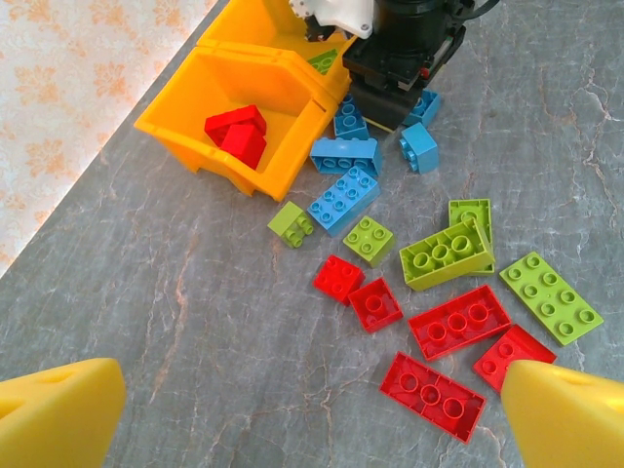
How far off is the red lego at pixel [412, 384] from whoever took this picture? approximately 27.0cm
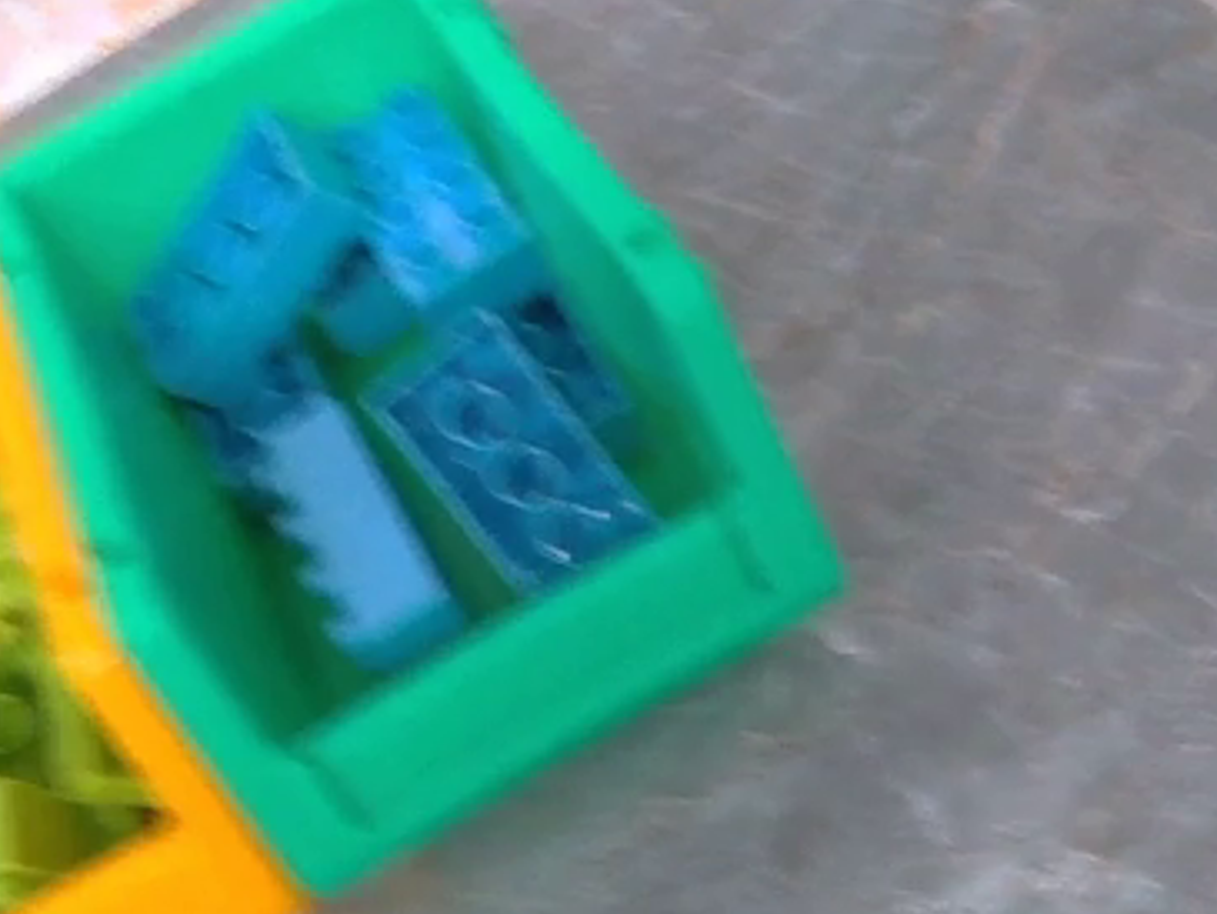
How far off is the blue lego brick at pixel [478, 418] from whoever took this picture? approximately 28.3cm
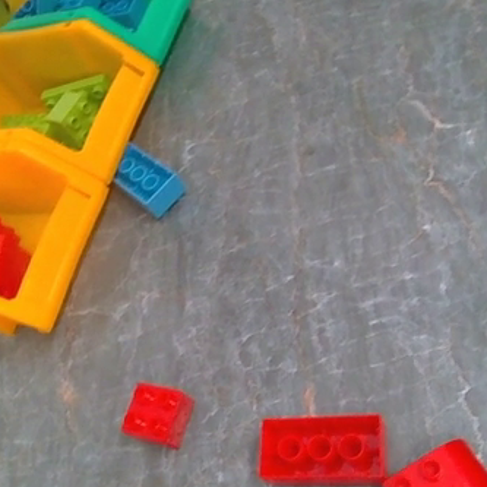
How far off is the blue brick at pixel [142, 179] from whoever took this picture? approximately 42.9cm
